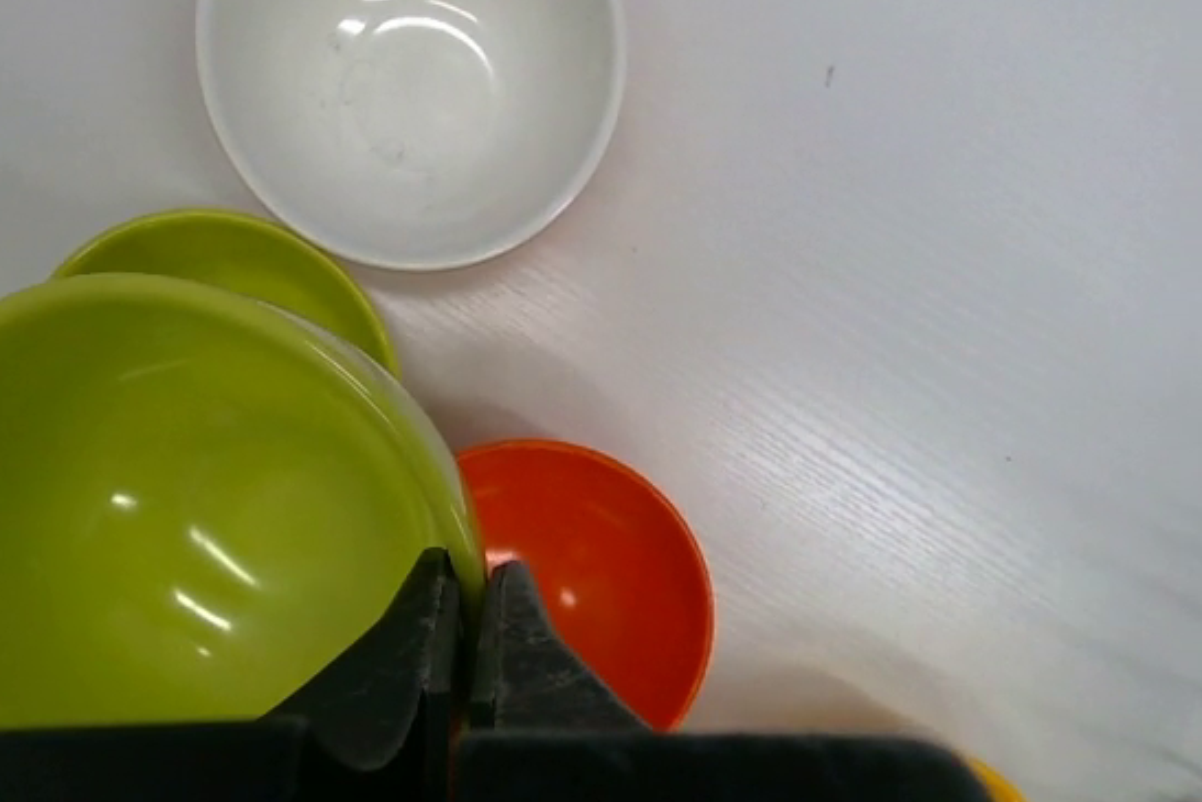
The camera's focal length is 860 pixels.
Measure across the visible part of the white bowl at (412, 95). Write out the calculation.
Actual span ≈ 11.2 cm
Edges: (207, 105), (618, 105)
Span in pixels = 618 - 207 = 411 px
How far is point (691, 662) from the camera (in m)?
0.257
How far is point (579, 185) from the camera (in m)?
0.236
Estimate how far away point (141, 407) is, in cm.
15.8
